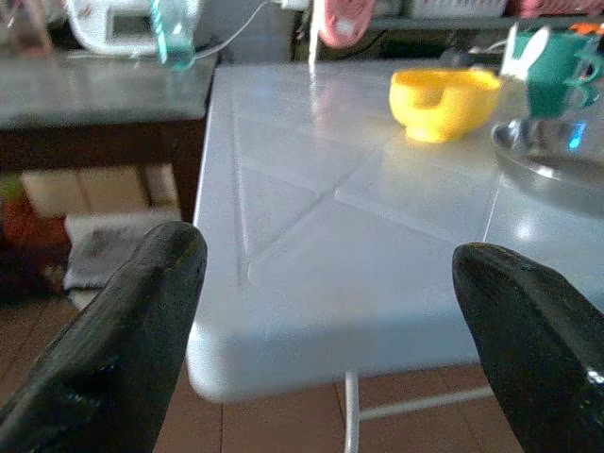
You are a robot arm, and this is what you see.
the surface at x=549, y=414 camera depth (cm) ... 6.6
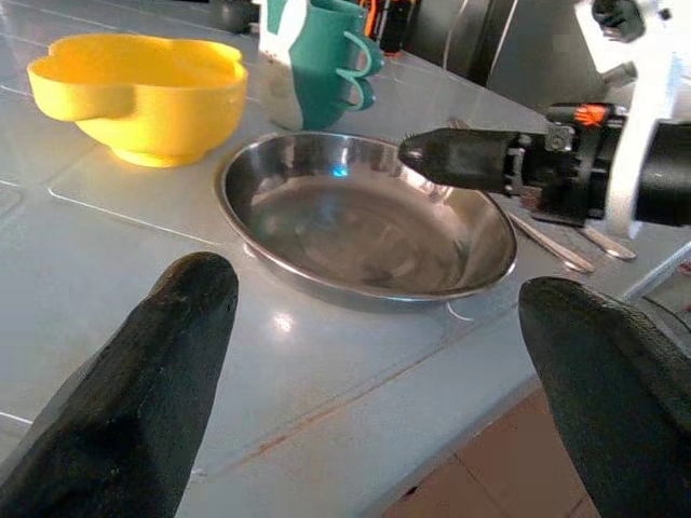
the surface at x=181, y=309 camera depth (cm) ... 7.3
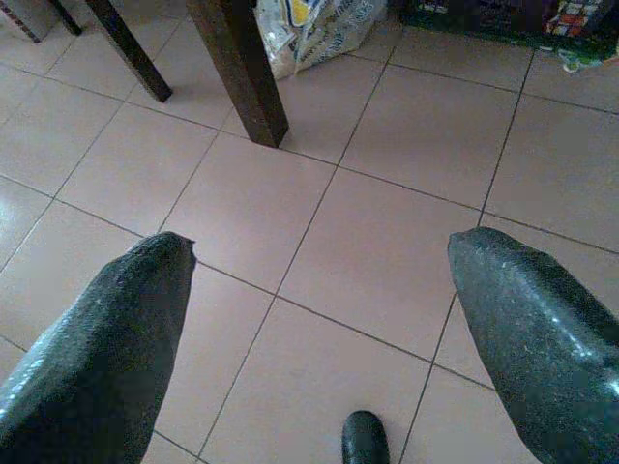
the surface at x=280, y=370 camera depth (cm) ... 66.3
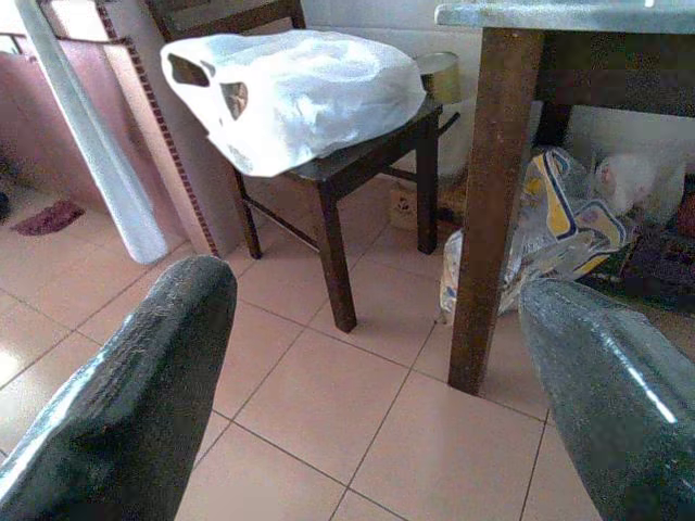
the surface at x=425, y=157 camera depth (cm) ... 103.1
